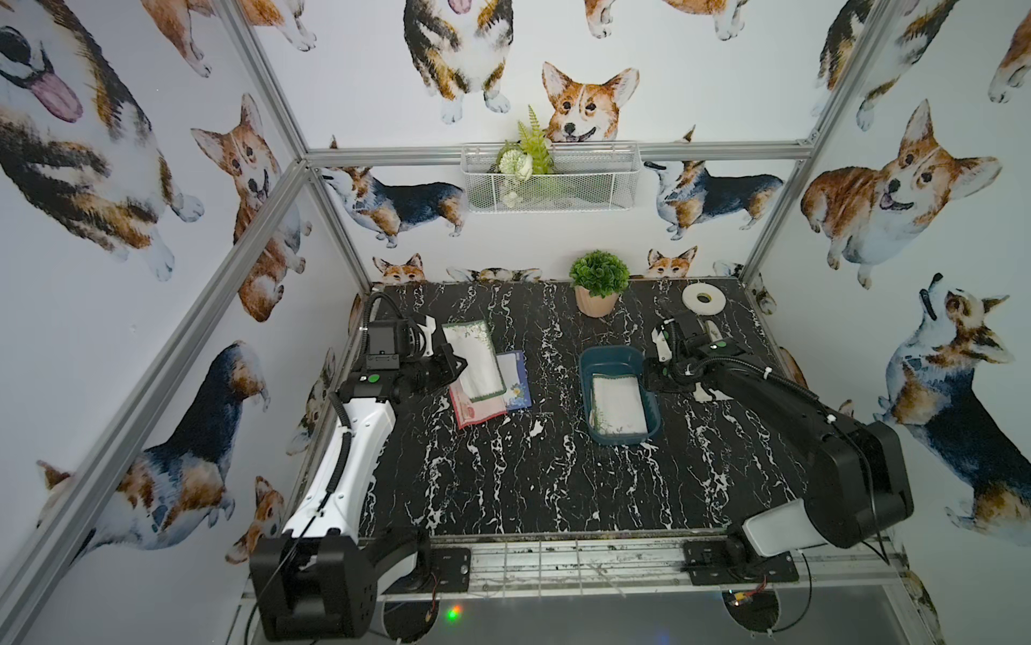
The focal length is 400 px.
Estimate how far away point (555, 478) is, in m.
0.864
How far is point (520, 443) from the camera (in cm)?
91.4
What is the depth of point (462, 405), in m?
0.964
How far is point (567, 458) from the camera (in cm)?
89.1
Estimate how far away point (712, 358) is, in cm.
61.3
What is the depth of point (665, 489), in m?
0.848
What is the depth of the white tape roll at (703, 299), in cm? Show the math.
Opposite edges: (681, 299), (725, 299)
True size ≈ 13.3 cm
Size in the image = 725 - 681 = 44 px
Depth = focal length · true size / size in the image = 400 · 13.3 / 44 = 120.9 cm
